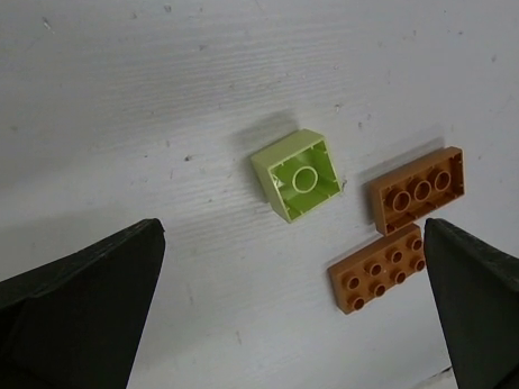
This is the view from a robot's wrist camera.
Distance the end effector must still advance to draw level with the green lego? 49 mm
